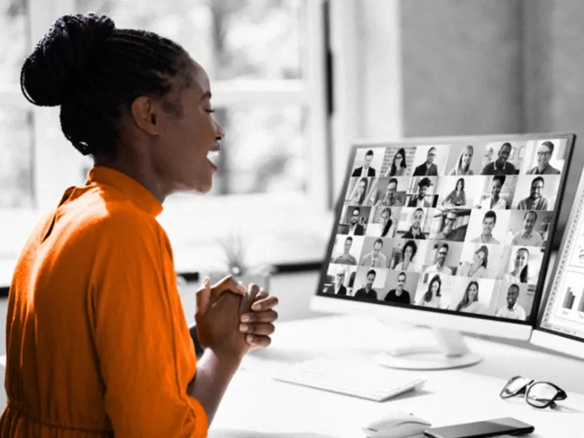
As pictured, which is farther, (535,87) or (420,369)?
(535,87)

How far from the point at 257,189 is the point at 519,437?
1638 mm

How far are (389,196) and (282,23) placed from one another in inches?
46.8

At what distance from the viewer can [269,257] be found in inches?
96.3

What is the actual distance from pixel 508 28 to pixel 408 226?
117 centimetres

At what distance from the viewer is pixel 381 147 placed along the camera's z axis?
172 cm

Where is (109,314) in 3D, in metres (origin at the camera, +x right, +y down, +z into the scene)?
(-0.22, 0.12, 1.02)

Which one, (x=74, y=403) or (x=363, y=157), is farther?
(x=363, y=157)

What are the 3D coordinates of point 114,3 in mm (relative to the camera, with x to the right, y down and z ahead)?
(-515, -626, 2459)

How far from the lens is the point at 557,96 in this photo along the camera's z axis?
243 cm

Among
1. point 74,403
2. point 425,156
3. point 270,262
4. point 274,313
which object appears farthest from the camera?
point 270,262

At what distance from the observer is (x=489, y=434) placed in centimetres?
115

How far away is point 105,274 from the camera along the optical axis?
1030mm

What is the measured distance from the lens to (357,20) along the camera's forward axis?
8.64 feet

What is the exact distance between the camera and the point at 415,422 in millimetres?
1181

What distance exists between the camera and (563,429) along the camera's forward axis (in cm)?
120

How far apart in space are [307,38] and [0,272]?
3.86 feet

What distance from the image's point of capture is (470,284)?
4.95ft

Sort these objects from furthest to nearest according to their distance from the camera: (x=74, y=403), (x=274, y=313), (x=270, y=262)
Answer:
(x=270, y=262)
(x=274, y=313)
(x=74, y=403)

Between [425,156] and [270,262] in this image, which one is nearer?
[425,156]

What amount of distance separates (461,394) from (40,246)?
2.35ft

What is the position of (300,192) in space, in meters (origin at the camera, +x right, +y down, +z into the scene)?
(0.03, -0.09, 2.76)

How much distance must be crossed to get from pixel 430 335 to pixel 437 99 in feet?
2.85
